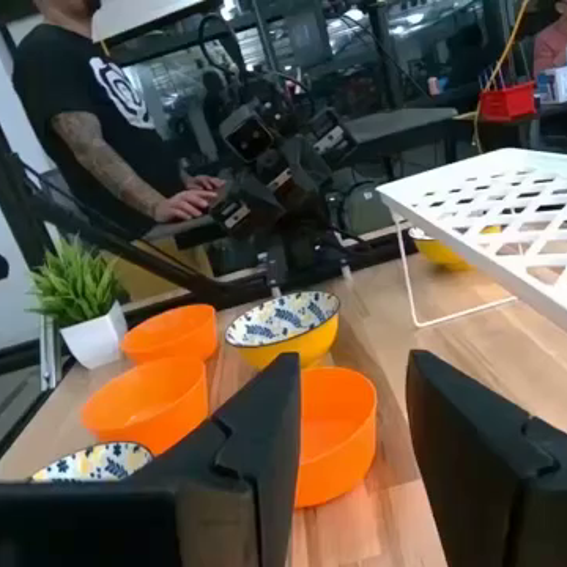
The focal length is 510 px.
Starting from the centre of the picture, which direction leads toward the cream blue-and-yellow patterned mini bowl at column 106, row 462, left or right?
Left.
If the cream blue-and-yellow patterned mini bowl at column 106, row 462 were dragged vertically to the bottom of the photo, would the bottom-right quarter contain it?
No.
